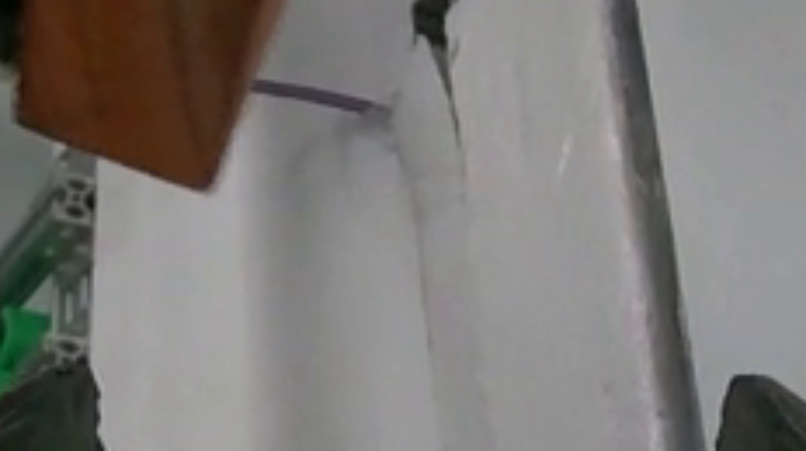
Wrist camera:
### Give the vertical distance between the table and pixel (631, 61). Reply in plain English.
It's 0.0 centimeters up.

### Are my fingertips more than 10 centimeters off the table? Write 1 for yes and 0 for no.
1

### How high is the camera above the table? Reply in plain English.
It's 28.0 centimeters up.

